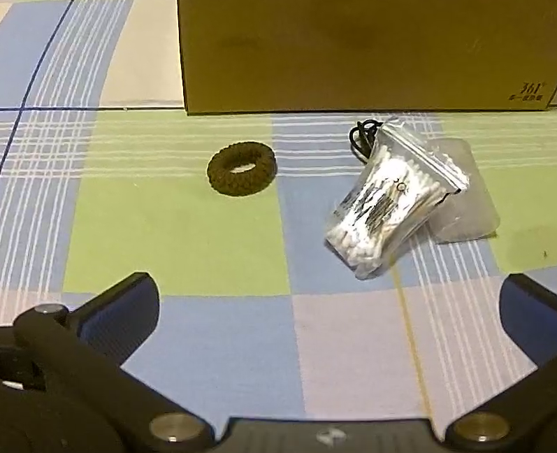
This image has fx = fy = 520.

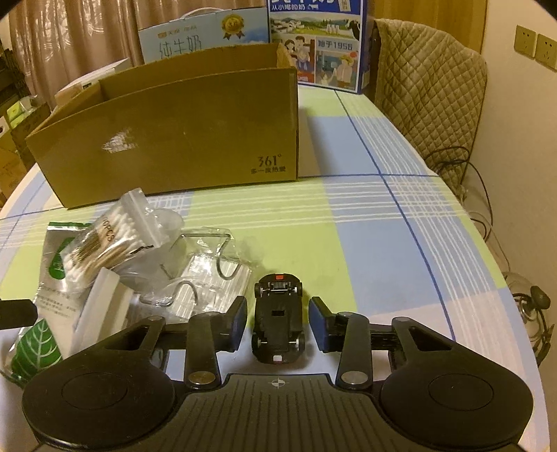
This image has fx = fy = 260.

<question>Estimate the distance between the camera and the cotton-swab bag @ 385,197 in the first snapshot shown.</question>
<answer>33.0 cm.</answer>
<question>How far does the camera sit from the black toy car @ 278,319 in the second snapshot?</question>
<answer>14.2 cm.</answer>
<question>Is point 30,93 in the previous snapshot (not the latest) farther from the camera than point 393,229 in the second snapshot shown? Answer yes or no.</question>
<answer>Yes.</answer>
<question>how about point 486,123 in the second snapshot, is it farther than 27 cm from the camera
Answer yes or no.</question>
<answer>Yes.</answer>
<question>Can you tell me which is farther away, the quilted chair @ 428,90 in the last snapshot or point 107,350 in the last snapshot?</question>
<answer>The quilted chair @ 428,90 in the last snapshot.</answer>
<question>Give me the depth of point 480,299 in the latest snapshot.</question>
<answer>17.7 cm.</answer>
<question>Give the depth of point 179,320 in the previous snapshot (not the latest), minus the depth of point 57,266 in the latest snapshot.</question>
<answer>14.7 cm.</answer>
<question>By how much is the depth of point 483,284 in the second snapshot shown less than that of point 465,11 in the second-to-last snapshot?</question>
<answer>15.2 cm.</answer>
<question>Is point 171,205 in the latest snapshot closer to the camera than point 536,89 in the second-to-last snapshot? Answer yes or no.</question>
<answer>Yes.</answer>
